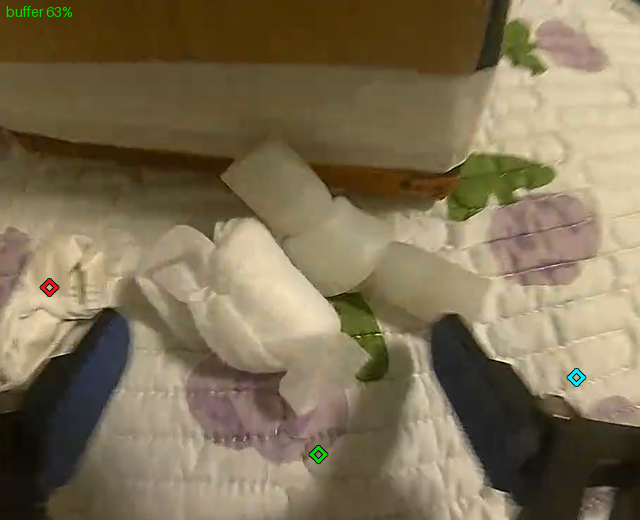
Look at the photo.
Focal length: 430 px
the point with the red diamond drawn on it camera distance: 12.0 centimeters
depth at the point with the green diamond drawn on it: 12.2 centimeters
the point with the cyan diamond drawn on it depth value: 12.7 centimeters
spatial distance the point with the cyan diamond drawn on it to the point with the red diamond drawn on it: 17.6 centimeters
